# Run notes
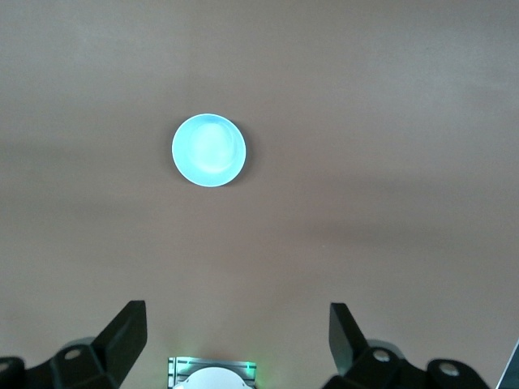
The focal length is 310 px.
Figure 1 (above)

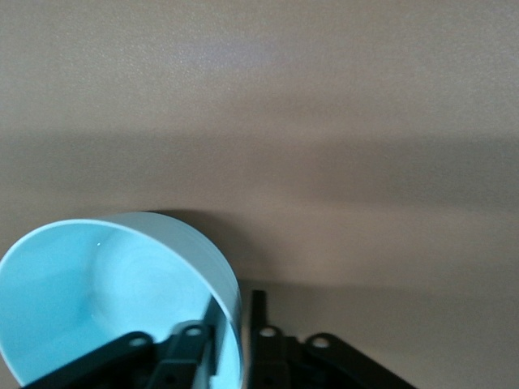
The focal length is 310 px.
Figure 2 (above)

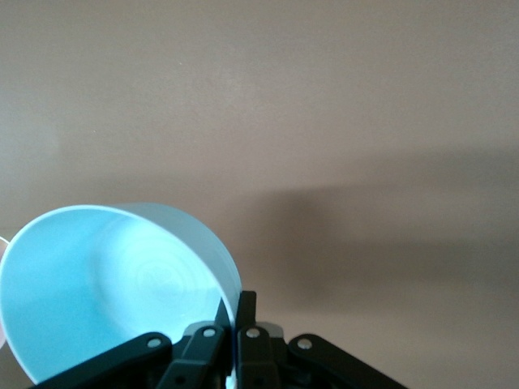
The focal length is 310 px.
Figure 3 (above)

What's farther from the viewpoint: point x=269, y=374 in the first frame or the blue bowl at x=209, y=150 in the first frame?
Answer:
Point x=269, y=374 in the first frame.
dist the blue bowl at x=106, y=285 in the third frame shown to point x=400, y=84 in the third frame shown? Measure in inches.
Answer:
9.8 inches.
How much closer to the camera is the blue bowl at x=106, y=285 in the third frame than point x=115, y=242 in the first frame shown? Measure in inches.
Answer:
16.7 inches.
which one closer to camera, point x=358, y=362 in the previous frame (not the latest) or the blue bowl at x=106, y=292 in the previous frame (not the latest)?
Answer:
Point x=358, y=362 in the previous frame (not the latest).
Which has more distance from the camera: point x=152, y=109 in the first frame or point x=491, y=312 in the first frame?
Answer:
Point x=491, y=312 in the first frame.
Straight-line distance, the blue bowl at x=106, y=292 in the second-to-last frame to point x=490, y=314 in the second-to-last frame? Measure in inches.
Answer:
8.1 inches.
